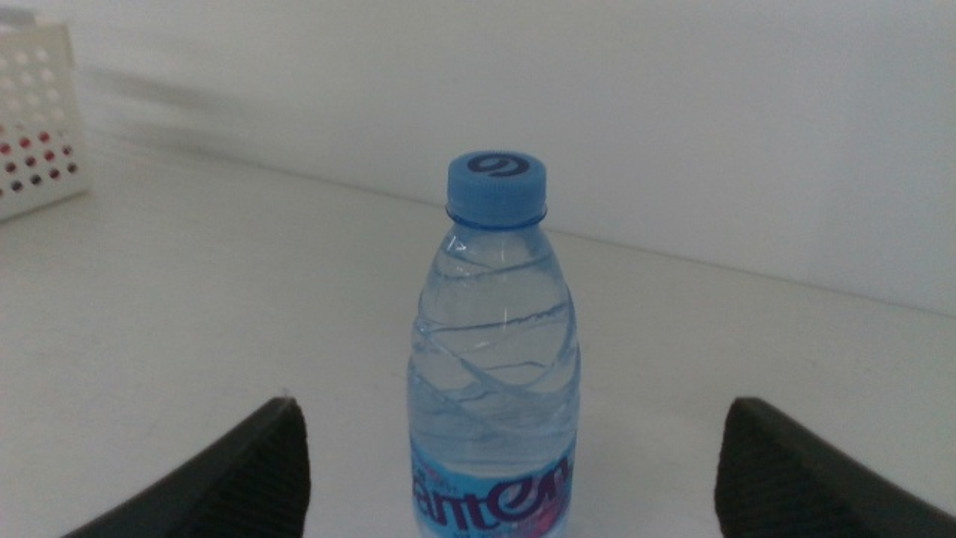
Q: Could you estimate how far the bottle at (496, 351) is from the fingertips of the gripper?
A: About 10 cm.
